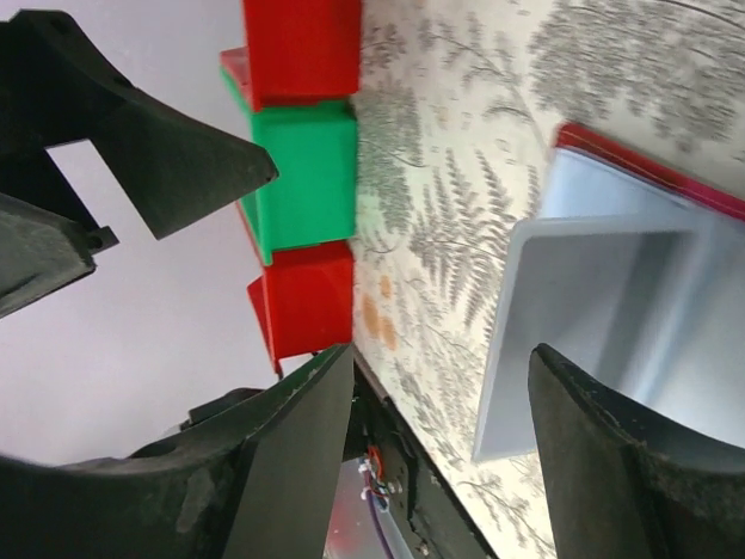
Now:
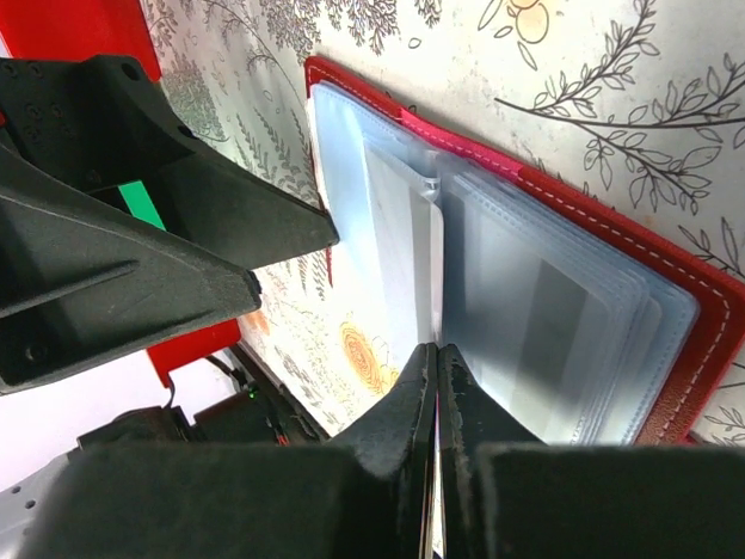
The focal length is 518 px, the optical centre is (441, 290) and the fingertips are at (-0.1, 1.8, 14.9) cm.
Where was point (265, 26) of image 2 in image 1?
[529, 86]
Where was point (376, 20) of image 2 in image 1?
[697, 122]
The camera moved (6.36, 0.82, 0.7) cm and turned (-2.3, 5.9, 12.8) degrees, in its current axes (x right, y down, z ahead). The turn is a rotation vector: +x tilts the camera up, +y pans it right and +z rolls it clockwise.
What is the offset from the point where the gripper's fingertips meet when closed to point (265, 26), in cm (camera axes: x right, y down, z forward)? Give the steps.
In image 1: (529, 86)
Lens distortion: small
Without the rotation = (529, 86) rotated by (2.3, -5.9, -12.8) degrees = (426, 55)
Shift in x = 426 - 265 = 161 px
Pixels from centre = 426 - 441 = -15 px
Depth = (focal length · move right - pixels from centre · move ahead) / shift = (518 · 6.36 - (-15) · 0.7) / 161 = (3294.48 - (-10.5)) / 161 = 3304.98 / 161 = 20.5 cm
Right of the camera = (x - centre x) · depth / focal length = (265 - 441) · 20.5 / 518 = -7.0 cm
Down from the camera = (y - centre y) · depth / focal length = (26 - 290) · 20.5 / 518 = -10.4 cm
From the fingertips = (right, down, depth) - fingertips = (-7.0, -10.4, 20.5) - (-0.1, 1.8, 14.9) = (-6.9, -12.2, 5.6) cm
If I closed now, would that point be between the fingertips? no
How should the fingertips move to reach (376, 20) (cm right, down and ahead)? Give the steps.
In image 1: (697, 122)
Lens distortion: small
Without the rotation = (697, 122) rotated by (2.3, -5.9, -12.8) degrees = (594, 60)
Shift in x = 594 - 376 = 218 px
Pixels from centre = 594 - 441 = 153 px
Depth = (focal length · move right - pixels from centre · move ahead) / shift = (518 · 6.36 - 153 · 0.7) / 218 = (3294.48 - 107.1) / 218 = 3187.38 / 218 = 14.6 cm
Right of the camera = (x - centre x) · depth / focal length = (376 - 441) · 14.6 / 518 = -1.8 cm
Down from the camera = (y - centre y) · depth / focal length = (20 - 290) · 14.6 / 518 = -7.6 cm
From the fingertips = (right, down, depth) - fingertips = (-1.8, -7.6, 14.6) - (-0.1, 1.8, 14.9) = (-1.7, -9.4, -0.3) cm
If I closed now, would that point be between the fingertips? no
